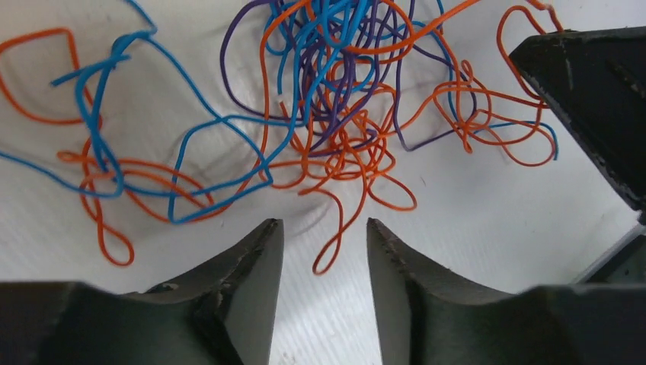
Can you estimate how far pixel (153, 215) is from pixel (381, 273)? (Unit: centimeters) 10.3 centimeters
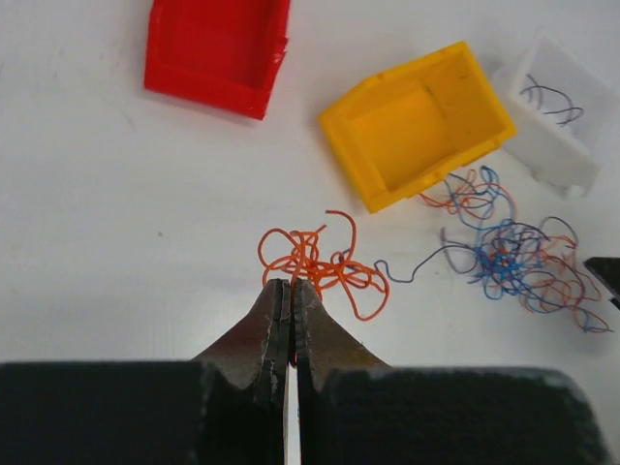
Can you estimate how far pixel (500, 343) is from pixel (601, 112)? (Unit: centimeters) 33.8 centimeters
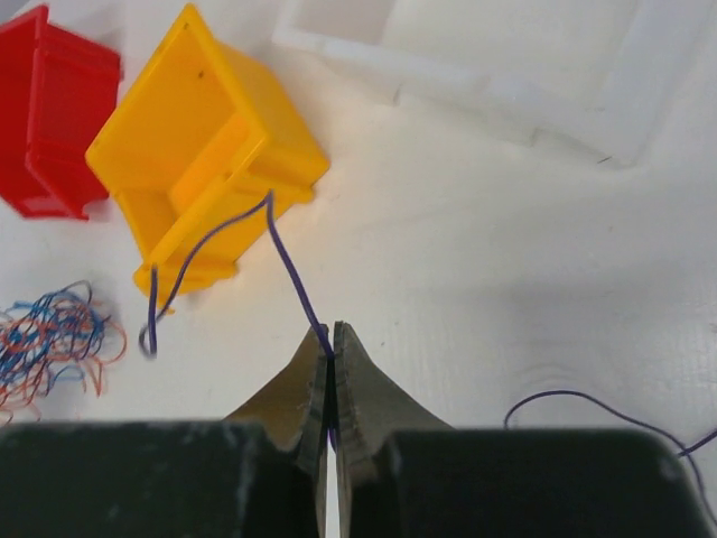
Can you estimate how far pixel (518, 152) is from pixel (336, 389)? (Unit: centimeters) 21.4 centimeters
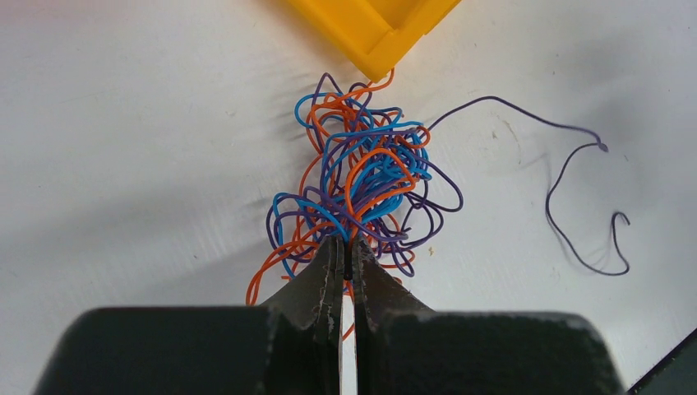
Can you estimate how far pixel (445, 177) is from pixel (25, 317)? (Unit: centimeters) 24.9 centimeters
